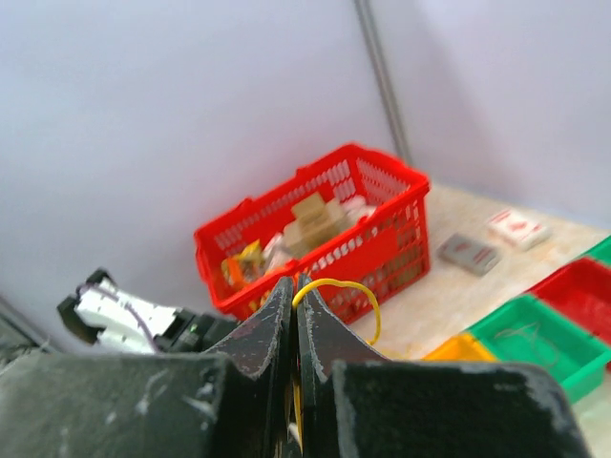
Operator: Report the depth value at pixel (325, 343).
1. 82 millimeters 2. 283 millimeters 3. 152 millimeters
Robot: 1
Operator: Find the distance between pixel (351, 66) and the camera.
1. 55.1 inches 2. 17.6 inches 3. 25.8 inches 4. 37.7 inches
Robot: 4
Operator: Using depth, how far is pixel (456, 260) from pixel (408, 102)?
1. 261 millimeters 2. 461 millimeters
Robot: 2
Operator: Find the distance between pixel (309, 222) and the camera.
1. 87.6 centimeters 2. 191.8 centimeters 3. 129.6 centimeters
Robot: 1
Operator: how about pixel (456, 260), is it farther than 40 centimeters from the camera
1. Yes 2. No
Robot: 1
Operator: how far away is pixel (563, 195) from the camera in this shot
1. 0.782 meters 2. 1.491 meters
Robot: 1
